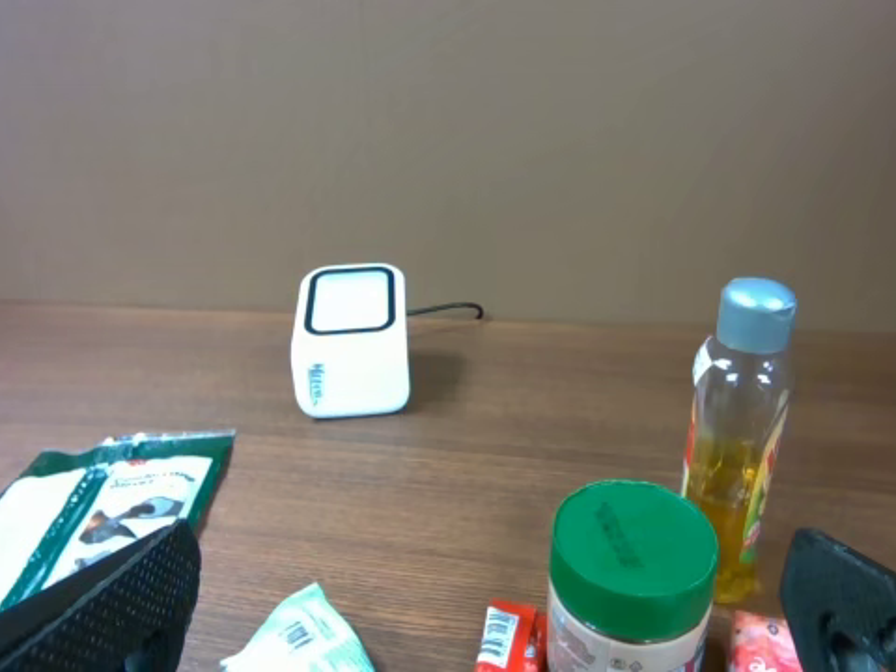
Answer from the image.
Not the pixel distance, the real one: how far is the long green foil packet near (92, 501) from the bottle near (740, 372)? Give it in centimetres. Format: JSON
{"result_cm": 37.9}

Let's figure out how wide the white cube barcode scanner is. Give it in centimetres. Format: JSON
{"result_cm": 8.4}

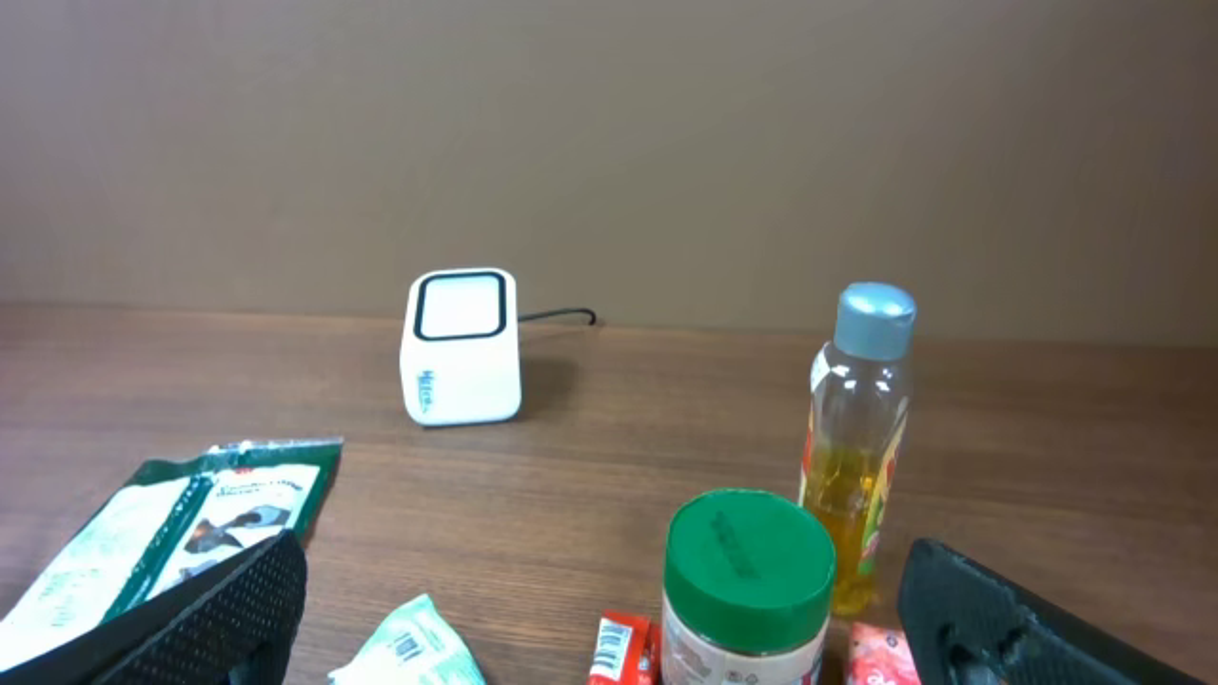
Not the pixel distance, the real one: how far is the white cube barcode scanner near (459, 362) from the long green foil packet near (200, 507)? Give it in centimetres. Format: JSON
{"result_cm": 18.2}

